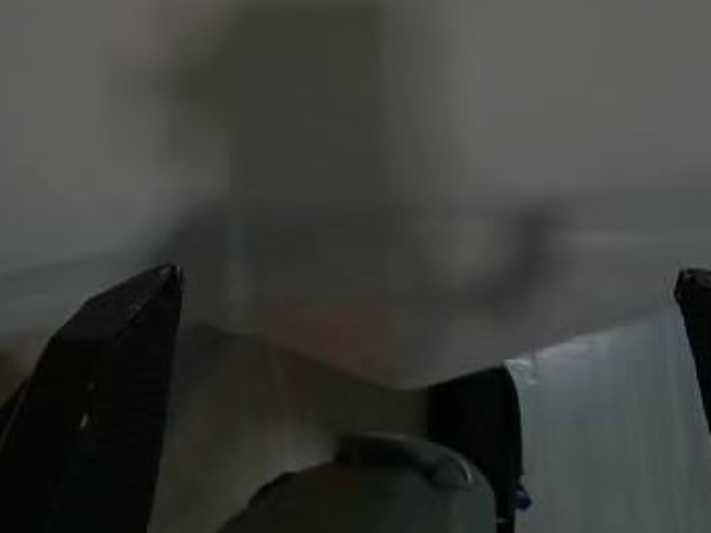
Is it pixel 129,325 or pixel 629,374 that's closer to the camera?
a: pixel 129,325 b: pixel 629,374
a
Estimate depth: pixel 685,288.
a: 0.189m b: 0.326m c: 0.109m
c
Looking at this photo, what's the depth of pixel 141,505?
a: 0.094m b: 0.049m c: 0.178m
a
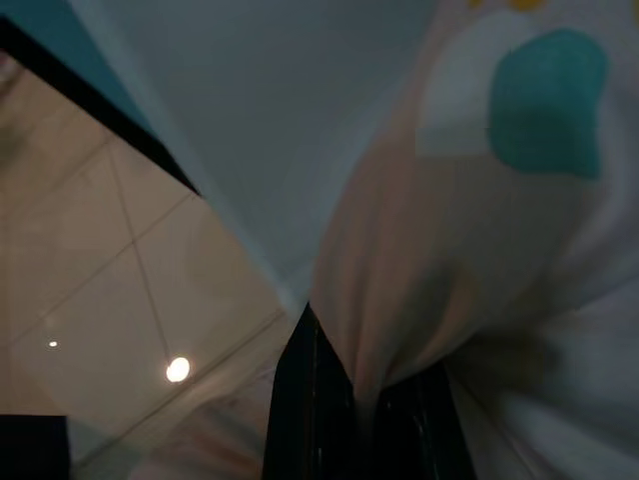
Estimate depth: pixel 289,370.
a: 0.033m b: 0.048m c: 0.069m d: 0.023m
c
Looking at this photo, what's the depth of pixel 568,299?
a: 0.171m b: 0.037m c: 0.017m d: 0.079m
d
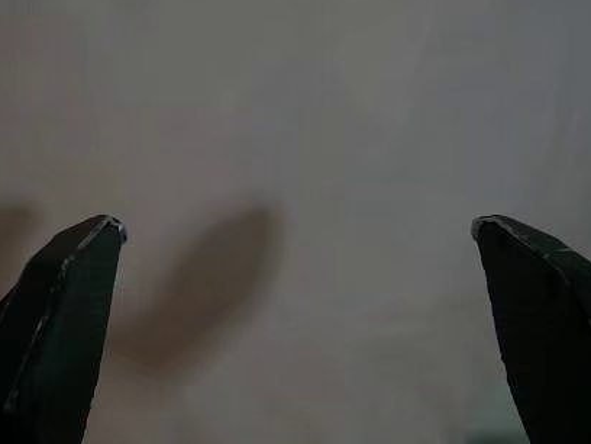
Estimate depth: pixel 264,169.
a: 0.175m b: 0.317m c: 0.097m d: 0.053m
a
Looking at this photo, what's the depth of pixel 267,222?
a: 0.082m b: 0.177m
b
